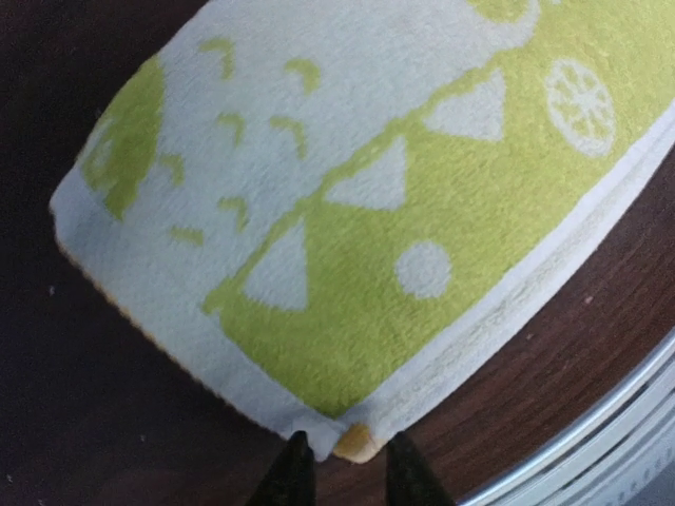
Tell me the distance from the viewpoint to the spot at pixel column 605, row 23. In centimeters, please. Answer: From the viewpoint of this photo, the spot at pixel column 605, row 23 is 7.7 cm away.
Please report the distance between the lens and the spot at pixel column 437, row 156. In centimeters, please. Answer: The z-distance from the camera to the spot at pixel column 437, row 156 is 8.5 cm.
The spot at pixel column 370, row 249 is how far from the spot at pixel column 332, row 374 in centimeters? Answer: The spot at pixel column 332, row 374 and the spot at pixel column 370, row 249 are 3.9 cm apart.
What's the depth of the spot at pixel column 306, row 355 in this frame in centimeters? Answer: Measured from the camera, the spot at pixel column 306, row 355 is 9.8 cm away.
